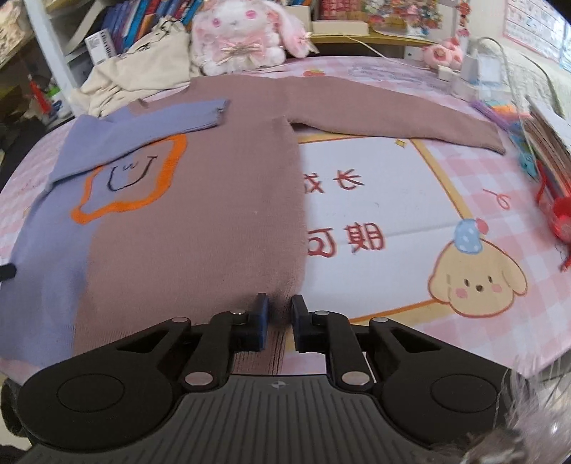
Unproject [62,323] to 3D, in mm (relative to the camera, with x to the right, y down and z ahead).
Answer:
(-168, 67, 152)

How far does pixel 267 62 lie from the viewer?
416 mm

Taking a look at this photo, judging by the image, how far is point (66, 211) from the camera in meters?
0.253

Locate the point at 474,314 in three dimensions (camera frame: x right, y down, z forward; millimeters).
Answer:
(141, 54, 146)

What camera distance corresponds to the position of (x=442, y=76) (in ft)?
1.192

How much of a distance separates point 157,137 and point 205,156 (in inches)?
3.67

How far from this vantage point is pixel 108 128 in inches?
13.83

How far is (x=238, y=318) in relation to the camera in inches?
3.76

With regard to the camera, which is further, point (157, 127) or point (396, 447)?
point (157, 127)

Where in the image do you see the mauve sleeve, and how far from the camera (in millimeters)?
[392,110], 287 millimeters

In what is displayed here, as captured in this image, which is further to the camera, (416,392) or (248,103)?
(248,103)

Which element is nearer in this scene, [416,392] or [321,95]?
[416,392]

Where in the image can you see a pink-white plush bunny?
(239, 32)

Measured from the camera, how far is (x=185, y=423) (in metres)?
0.041

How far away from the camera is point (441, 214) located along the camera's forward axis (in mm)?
198

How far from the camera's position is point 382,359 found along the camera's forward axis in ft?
0.235

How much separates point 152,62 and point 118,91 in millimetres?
97

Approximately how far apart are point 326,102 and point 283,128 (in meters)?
0.088

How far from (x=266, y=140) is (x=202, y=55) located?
313 mm
